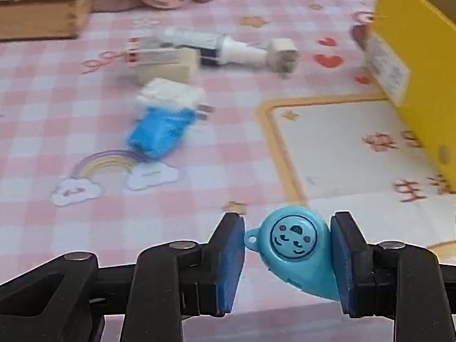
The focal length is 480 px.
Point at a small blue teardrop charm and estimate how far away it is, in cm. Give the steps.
Location: (293, 247)
Endpoints: (280, 279), (330, 235)
Span in the image = √((330 - 280)² + (279 - 235)²) = 67 px
Real span ≈ 1.8 cm
Depth = focal length · real span / span in the image = 480 · 1.8 / 67 = 12.9 cm
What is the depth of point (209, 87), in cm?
48.6
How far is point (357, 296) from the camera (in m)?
0.094
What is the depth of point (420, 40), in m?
0.434
